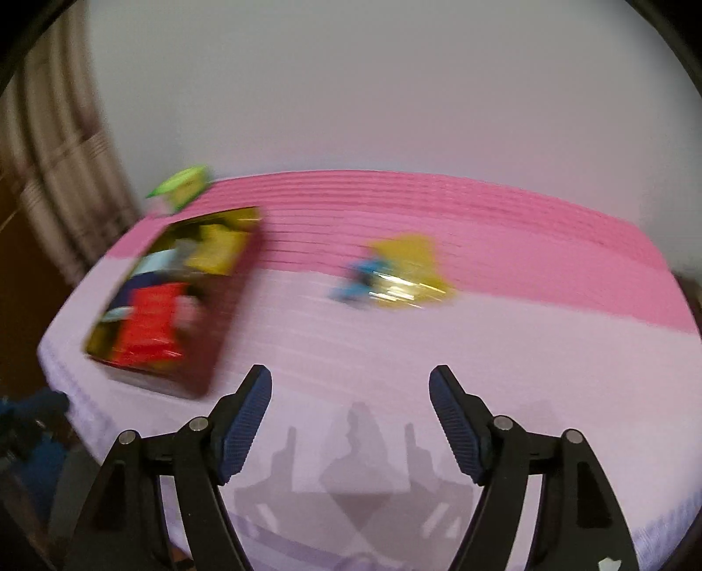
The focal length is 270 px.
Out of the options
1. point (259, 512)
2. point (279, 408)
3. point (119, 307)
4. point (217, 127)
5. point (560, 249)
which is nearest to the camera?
point (259, 512)

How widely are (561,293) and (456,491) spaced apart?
0.762 feet

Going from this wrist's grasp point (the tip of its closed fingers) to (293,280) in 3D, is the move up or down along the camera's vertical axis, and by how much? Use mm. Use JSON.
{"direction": "up", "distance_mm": 56}

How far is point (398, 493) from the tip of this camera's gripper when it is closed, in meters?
0.10

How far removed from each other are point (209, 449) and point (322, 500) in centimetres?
12.0

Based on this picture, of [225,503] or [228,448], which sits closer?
[228,448]

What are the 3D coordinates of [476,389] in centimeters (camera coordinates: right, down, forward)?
(9.6, 7.0, 18.3)

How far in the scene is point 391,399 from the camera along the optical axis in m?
0.19

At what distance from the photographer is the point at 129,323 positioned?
0.19m

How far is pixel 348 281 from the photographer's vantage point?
275 millimetres

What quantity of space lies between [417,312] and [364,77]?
40.8cm

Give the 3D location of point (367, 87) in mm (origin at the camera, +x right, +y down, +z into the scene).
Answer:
(30, -366, 363)

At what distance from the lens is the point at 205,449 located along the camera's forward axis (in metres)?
0.06

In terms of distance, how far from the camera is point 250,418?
8.6 centimetres

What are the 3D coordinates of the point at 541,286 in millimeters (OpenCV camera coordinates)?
(209, -14, 242)

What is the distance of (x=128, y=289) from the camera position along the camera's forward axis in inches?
9.53

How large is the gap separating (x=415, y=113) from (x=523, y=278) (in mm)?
332

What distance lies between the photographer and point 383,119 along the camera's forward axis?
1.324 feet

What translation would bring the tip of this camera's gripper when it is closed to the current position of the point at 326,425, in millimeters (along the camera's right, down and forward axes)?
(-18, 55, 51)

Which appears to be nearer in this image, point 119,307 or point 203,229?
point 119,307

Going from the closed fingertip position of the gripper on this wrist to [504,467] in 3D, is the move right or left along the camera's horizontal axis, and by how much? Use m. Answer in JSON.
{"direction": "right", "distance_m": 0.039}

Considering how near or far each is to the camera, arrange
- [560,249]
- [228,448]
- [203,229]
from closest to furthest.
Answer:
[228,448]
[560,249]
[203,229]

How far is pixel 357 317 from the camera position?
243 millimetres

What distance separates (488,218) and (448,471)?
31.9 cm

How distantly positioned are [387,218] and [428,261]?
0.12 metres

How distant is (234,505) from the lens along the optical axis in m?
0.14

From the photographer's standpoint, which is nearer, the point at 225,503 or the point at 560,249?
the point at 225,503
